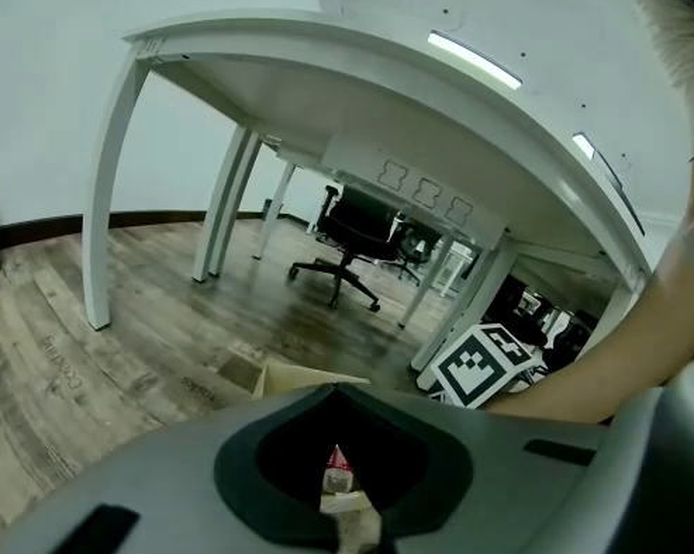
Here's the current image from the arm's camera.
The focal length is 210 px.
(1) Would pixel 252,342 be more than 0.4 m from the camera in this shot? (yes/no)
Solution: Yes.
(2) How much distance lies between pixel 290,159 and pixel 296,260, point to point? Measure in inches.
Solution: Approximately 38.4 in.
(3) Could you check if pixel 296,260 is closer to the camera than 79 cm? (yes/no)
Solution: No.
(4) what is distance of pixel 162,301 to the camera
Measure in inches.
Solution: 23.6 in, roughly.
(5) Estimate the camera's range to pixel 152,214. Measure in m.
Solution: I'd say 1.038 m.
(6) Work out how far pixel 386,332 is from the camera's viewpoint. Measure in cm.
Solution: About 125.4 cm.
